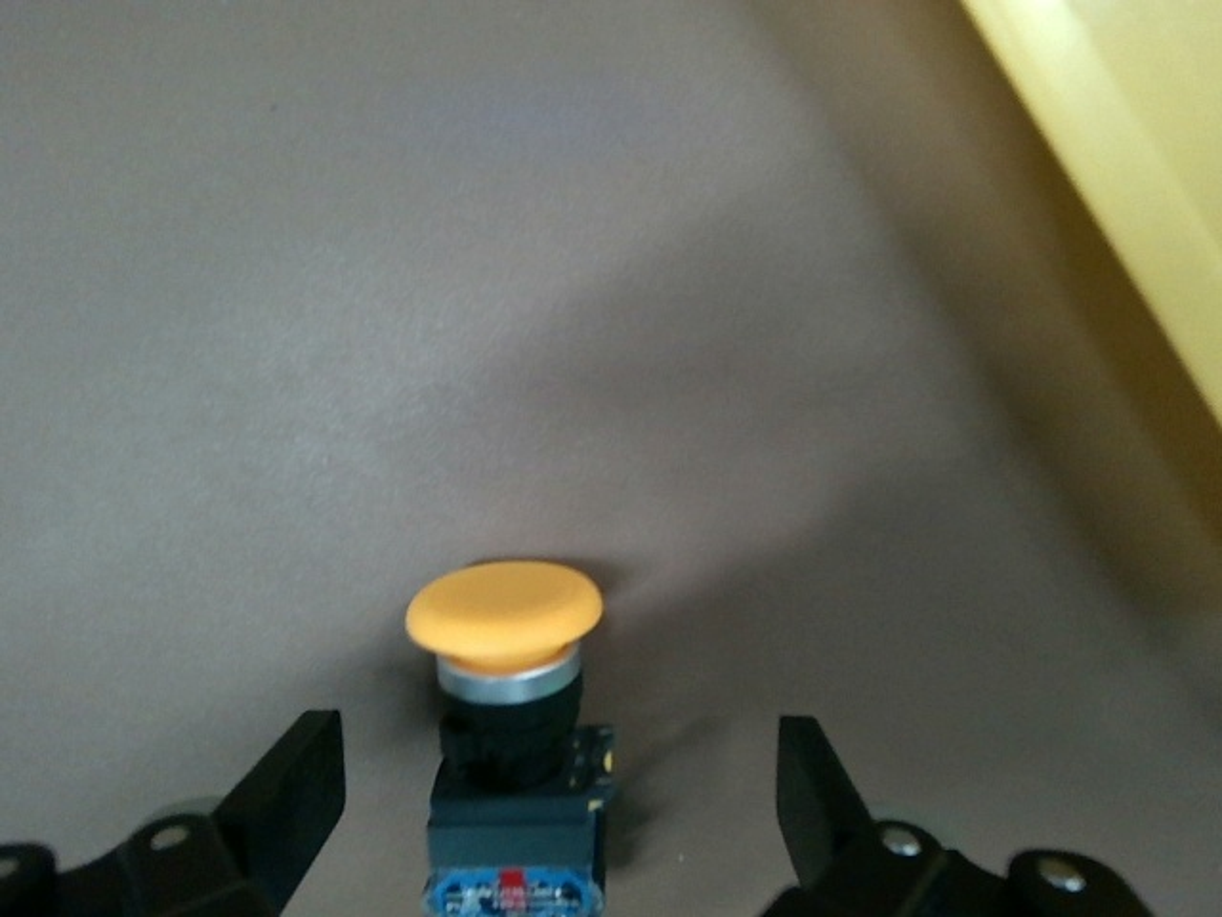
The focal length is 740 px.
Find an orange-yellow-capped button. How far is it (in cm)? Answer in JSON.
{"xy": [506, 616], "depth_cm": 14.9}
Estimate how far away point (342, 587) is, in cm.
17.2
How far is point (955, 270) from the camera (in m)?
0.156
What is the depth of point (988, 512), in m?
0.164
